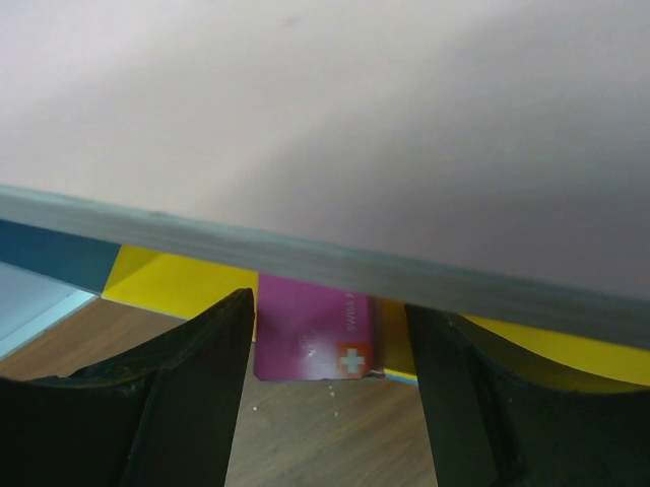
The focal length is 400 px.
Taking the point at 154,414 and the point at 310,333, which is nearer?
the point at 154,414

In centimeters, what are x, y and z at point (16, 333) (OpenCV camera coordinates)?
(-39.7, 10.5, 49.5)

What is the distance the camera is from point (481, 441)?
0.076m

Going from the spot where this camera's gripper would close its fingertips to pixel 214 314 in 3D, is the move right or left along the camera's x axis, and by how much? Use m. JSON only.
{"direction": "left", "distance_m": 0.033}

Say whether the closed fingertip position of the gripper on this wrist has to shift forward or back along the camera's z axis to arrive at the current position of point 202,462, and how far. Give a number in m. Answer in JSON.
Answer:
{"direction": "back", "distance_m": 0.055}

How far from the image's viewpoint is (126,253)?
0.588 ft

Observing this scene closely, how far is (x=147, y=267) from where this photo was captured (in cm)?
17.5

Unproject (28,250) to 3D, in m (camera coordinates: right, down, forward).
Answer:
(-0.108, 0.000, 0.140)

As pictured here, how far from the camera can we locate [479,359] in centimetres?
8.2

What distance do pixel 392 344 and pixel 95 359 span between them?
1.467 ft

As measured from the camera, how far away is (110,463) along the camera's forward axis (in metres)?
0.061

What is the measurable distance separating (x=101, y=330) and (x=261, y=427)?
0.231 m

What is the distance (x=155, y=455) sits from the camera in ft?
0.234

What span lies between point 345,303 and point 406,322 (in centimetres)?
3.4

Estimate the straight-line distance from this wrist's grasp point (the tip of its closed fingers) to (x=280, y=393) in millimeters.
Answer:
304

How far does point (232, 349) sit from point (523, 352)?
0.080 m

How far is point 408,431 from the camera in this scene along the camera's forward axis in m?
0.387

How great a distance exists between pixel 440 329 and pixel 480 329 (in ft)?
0.034

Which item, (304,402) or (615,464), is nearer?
(615,464)

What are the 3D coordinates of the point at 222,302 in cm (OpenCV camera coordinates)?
(-3.5, 1.7, 12.7)

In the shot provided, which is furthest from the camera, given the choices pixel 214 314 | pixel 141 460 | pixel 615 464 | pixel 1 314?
pixel 1 314

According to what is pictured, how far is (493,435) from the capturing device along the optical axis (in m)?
0.071

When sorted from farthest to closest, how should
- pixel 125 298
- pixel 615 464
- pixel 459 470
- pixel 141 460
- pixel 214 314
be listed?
pixel 125 298, pixel 214 314, pixel 459 470, pixel 141 460, pixel 615 464

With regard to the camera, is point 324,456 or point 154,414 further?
point 324,456

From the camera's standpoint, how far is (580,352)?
0.458 feet

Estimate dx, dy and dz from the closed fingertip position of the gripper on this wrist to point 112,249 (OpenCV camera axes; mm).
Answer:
(-97, -18, 27)
